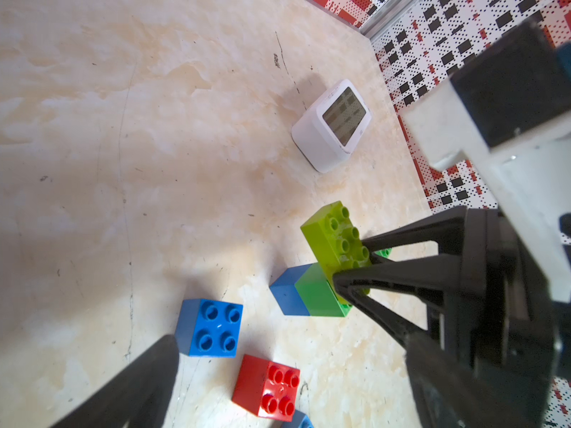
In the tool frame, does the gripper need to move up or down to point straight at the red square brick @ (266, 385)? down
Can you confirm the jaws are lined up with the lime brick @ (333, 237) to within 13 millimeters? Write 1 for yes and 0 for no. 0
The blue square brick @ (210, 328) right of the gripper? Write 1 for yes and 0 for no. 0
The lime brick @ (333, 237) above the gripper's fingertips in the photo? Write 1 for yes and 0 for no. 1
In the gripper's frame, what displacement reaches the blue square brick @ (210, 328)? 52 millimeters left, 45 millimeters down, 44 millimeters forward
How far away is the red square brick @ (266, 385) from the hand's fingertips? 101 millimeters
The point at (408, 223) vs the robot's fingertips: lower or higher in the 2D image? higher
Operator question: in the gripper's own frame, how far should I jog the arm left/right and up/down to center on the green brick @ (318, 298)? 22 millimeters right, 59 millimeters down
